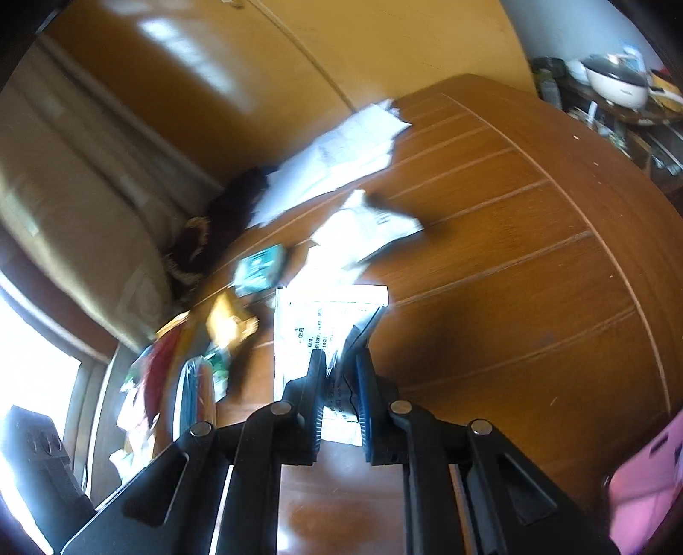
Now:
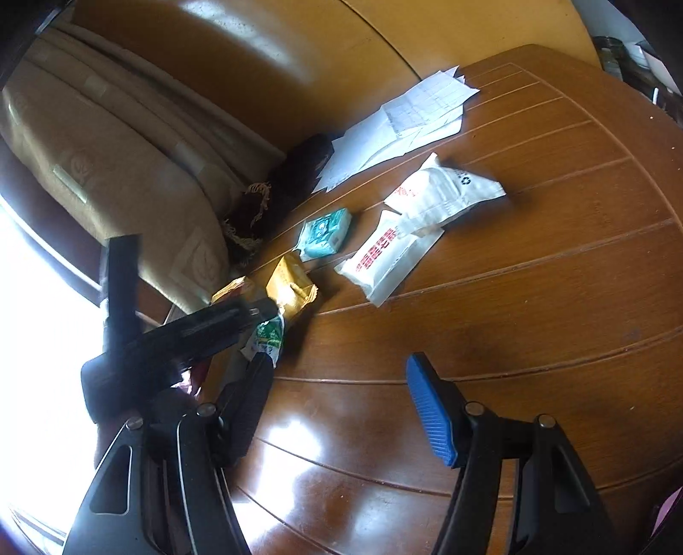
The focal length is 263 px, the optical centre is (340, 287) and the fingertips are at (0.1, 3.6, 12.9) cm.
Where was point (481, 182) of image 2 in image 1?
[397, 220]
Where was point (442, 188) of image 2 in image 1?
[361, 229]
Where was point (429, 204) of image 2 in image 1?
[350, 243]
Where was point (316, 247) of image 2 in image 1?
[252, 283]
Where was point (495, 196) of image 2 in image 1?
[409, 233]
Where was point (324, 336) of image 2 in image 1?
[263, 367]
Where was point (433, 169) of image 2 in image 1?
[352, 210]
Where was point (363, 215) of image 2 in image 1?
[296, 250]
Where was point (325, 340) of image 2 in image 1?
[265, 370]
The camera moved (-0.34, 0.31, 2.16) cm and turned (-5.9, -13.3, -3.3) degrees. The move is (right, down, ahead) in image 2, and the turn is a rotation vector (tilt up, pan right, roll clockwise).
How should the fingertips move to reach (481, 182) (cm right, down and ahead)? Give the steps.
Same point in image 1: (397, 220)
Lens distortion: too large to triangulate
Estimated depth: about 13.7 cm
Right of the camera: about 8.8 cm
Down from the camera: about -6.6 cm
Offset = (right, down, depth) - fingertips = (8.8, -6.6, 13.7) - (0.1, 3.6, 12.9) = (8.7, -10.2, 0.8) cm
Would closing now pinch that exact spot? no
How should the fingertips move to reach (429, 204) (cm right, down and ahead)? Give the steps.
Same point in image 1: (350, 243)
Lens distortion: too large to triangulate
Estimated depth: about 14.9 cm
Right of the camera: about 5.5 cm
Down from the camera: about -5.1 cm
Offset = (right, down, depth) - fingertips = (5.5, -5.1, 14.9) - (0.1, 3.6, 12.9) = (5.4, -8.7, 2.0) cm
Would closing now pinch that exact spot? no
